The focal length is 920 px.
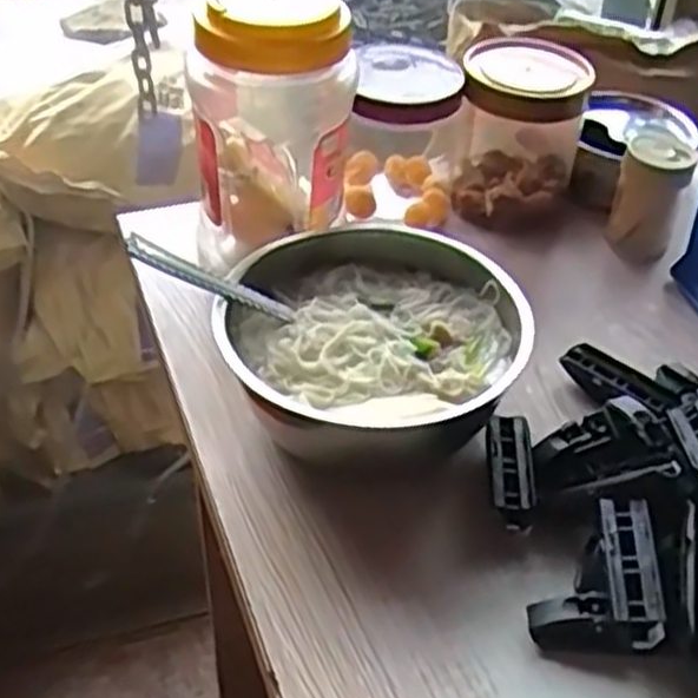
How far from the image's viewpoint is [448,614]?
41.8 cm

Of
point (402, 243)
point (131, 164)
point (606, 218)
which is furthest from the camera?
point (131, 164)

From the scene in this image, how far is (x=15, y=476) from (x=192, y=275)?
0.945 m

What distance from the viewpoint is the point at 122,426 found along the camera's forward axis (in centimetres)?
135.4

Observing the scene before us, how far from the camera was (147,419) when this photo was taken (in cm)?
136.5

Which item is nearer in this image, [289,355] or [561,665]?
[561,665]

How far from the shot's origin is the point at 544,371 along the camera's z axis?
54.3 cm

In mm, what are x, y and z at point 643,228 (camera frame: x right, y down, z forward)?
(201, -83, 623)

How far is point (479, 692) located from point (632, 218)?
14.16 inches

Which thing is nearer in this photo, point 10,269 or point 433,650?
point 433,650

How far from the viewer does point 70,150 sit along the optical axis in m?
1.059

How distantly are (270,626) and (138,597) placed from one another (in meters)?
0.903

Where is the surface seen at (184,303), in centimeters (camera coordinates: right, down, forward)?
(-9.8, -2.7, 55.5)

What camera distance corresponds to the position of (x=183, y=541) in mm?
1268

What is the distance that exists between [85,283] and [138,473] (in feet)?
0.903

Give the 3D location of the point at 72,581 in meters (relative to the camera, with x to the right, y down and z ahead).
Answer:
(-0.369, 0.311, 1.254)

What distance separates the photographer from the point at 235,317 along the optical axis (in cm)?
47.9

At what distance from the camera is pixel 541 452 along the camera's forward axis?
0.471 meters

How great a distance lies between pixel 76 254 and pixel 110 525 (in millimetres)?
370

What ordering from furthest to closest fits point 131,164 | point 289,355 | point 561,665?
point 131,164, point 289,355, point 561,665

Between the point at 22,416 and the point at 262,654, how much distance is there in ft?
3.065

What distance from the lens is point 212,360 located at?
51.7 cm

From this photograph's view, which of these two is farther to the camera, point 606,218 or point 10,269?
point 10,269
